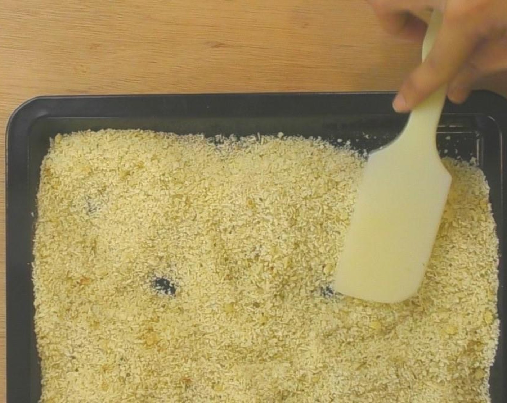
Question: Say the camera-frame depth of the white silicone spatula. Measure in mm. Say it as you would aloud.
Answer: five hundred ninety-one millimetres

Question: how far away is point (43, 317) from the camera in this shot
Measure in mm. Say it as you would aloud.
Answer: six hundred twenty millimetres

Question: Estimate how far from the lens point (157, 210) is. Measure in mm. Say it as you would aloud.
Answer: six hundred seventeen millimetres

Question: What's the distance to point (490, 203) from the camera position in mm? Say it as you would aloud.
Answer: six hundred ten millimetres

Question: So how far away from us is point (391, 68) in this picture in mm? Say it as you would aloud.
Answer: six hundred twenty-four millimetres

